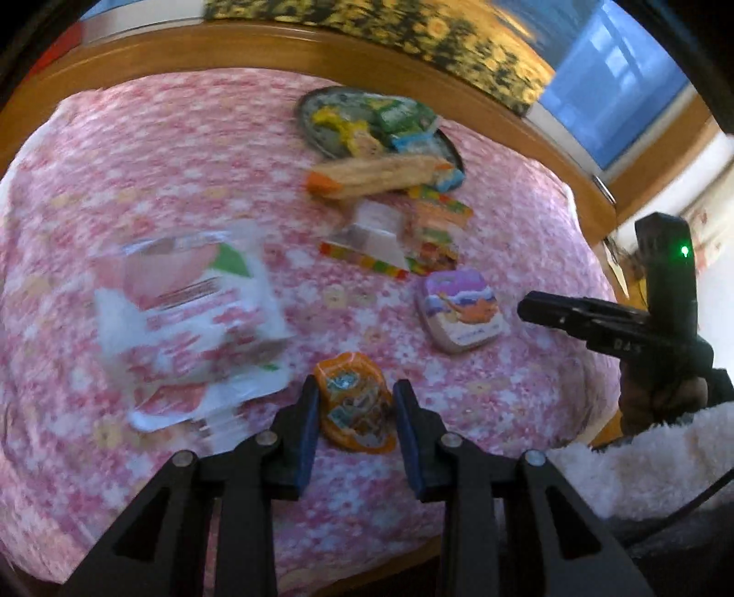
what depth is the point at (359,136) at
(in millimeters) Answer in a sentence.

In this image, the depth of the point at (359,136) is roughly 190 millimeters.

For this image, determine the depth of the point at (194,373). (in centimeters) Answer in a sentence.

The point at (194,373) appears at a camera distance of 9.1 centimeters.

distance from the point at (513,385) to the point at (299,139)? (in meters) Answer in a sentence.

The vector from the point at (513,385) to the point at (299,139) has a length of 0.234 meters.

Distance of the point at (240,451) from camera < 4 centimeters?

no

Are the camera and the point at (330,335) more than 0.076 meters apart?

yes

